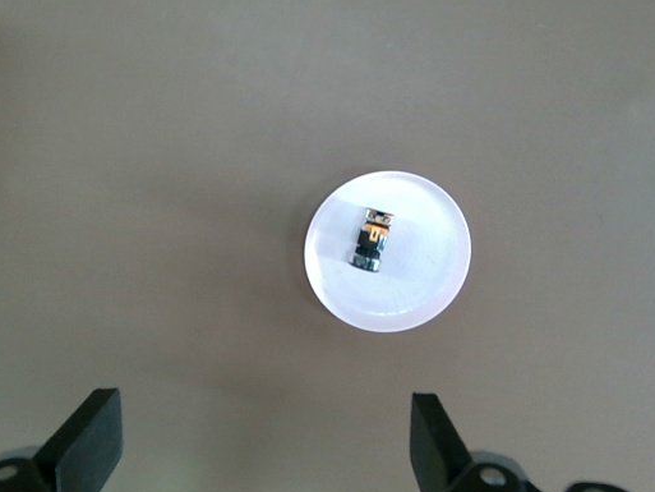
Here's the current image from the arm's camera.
Find the distance between the spot at pixel x=212, y=38 and the camera. Give it in centimetres. Digits only. -> 51.2
Say whether the spot at pixel x=229, y=202 is located less than 42 cm from the camera that shot this. Answer yes or no. -> No.
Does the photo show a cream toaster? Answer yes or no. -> No.
Estimate depth: the pink plate. Give it in centimetres. Digits only. -> 58.2
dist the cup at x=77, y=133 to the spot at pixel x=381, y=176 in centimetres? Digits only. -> Not in this picture.
